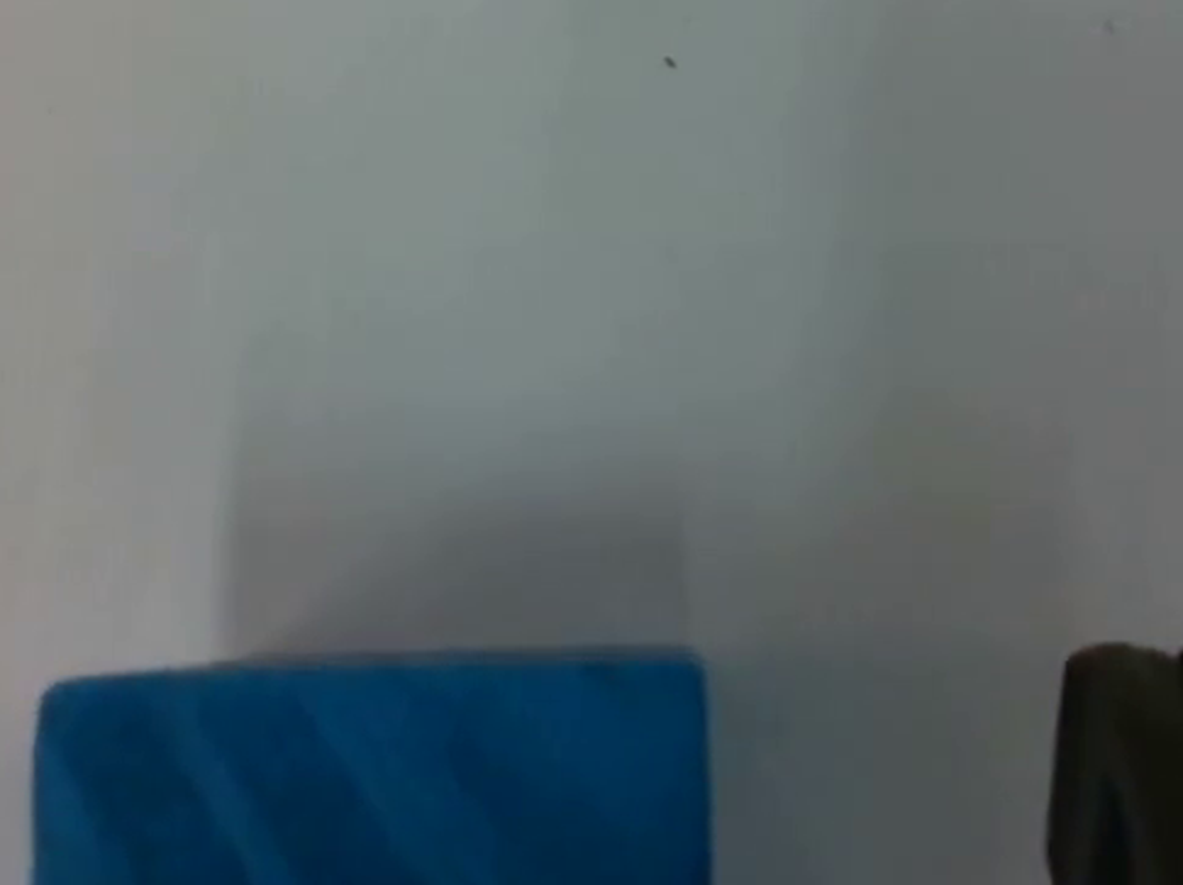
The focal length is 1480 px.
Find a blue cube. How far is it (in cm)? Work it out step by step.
Location: (369, 769)
Edges: (32, 771), (708, 771)
Size in pixels = 708 - 32 = 676 px
Physical size ≈ 5.0 cm
Depth = focal length × physical size / size in pixels = 1480 × 5.0 / 676 = 10.9 cm
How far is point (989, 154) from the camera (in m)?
0.169
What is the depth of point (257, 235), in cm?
17.1
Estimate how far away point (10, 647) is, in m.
0.164
